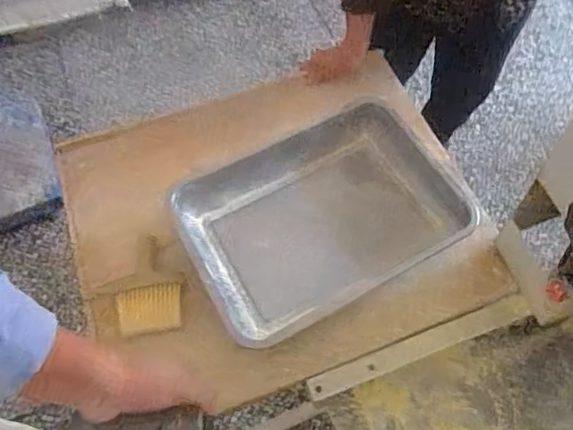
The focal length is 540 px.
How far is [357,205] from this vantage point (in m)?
0.861

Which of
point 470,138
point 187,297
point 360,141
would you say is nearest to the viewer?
point 187,297

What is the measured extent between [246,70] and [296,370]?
1367 mm

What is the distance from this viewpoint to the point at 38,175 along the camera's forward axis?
158.4cm

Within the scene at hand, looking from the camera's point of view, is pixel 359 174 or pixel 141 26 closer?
pixel 359 174

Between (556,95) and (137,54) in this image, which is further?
(137,54)

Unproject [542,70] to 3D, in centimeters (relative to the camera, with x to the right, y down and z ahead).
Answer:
(85.4, -48.3, 174.3)

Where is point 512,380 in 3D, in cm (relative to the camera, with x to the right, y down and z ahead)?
(32.9, 24.1, 76.2)

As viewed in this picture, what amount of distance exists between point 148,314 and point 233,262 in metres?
0.141

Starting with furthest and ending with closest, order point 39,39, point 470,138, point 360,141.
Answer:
point 39,39 > point 470,138 > point 360,141

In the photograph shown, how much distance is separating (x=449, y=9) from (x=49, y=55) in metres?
1.421

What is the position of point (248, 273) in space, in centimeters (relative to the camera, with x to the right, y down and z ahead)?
(-5.6, 8.8, 80.8)

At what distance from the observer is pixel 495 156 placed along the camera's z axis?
1.664 meters

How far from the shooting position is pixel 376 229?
33.16 inches

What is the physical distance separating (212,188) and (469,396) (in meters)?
0.498

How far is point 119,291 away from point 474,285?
514mm

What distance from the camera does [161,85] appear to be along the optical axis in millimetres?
1879

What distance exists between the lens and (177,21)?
1953 millimetres

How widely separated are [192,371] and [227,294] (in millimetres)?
113

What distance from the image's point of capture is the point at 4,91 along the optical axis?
5.791ft

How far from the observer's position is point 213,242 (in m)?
0.827

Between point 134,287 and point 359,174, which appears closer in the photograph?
point 134,287

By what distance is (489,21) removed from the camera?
1009mm
